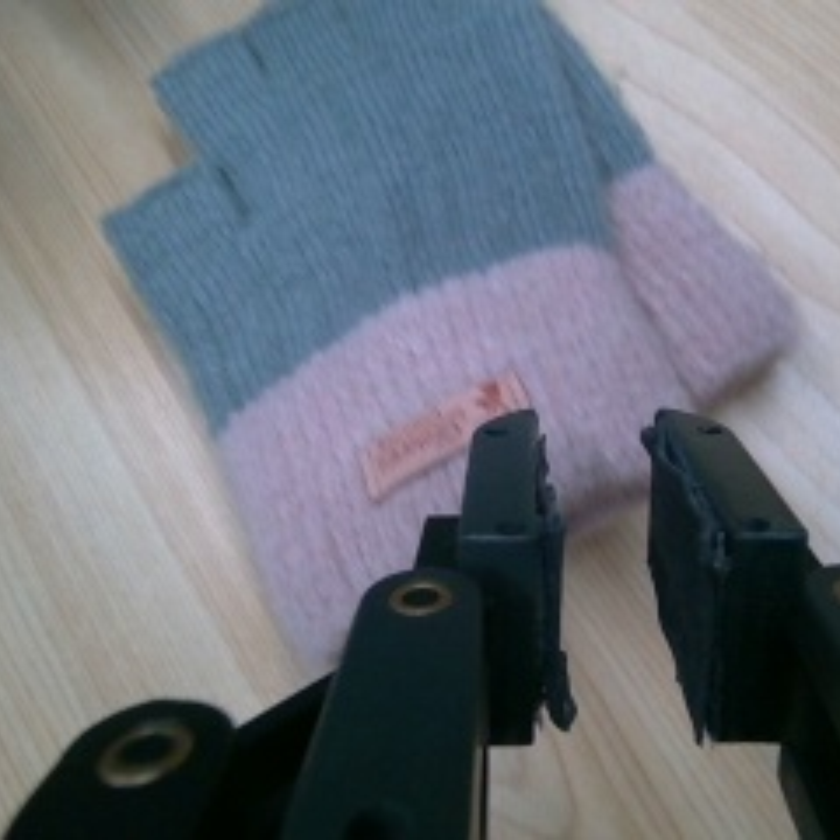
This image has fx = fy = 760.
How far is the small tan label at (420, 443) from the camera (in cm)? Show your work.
True size ≈ 3.5 cm
Endpoints: (364, 477), (521, 385)
Size in the image = sqrt((521 - 364)^2 + (477 - 385)^2) = 182 px
Depth = focal length * true size / size in the image = 760 * 3.5 / 182 = 14.6 cm
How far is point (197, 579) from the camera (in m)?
0.163
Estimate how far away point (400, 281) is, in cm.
16.4
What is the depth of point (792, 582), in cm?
7.2
